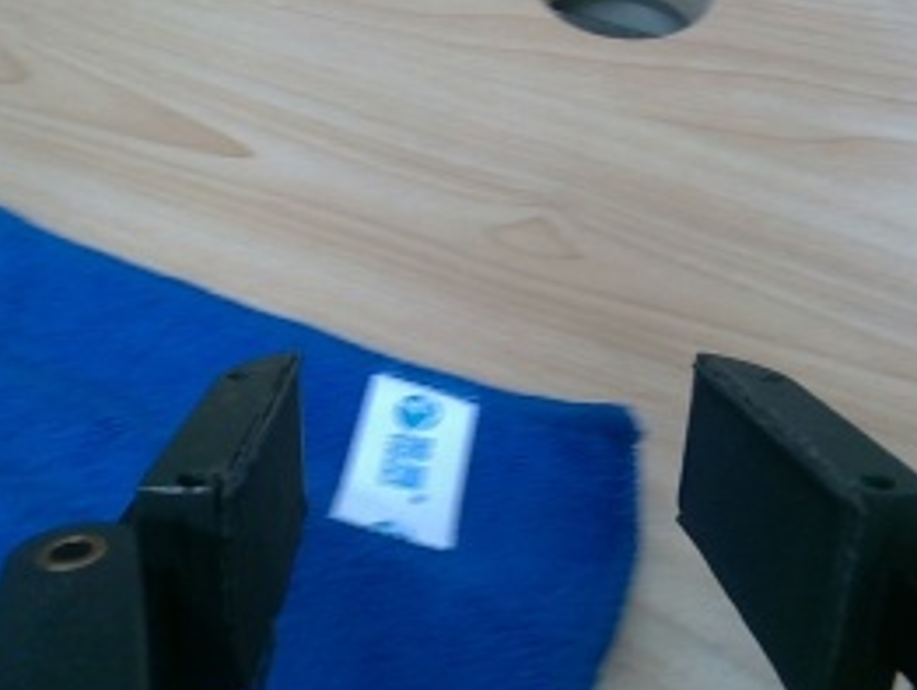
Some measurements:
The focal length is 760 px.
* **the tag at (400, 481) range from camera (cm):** 14
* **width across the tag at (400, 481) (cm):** 2
